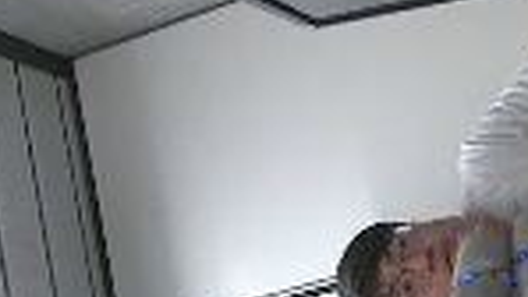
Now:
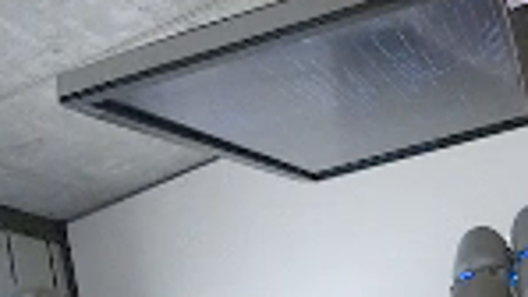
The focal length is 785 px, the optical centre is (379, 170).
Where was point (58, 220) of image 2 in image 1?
[65, 56]
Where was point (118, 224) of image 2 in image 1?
[124, 64]
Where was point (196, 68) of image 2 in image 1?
out of view
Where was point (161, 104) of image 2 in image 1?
out of view
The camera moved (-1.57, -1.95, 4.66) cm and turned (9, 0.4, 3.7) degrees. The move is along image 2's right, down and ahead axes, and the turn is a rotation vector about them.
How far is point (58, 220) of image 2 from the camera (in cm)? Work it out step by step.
Match in image 1: (65, 56)
Lens distortion: small, but non-square pixels can throw off triangulation
Depth ≈ 257.4 cm
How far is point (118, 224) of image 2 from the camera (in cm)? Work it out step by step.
Match in image 1: (124, 64)
Lens distortion: small, but non-square pixels can throw off triangulation
Depth ≈ 258.1 cm
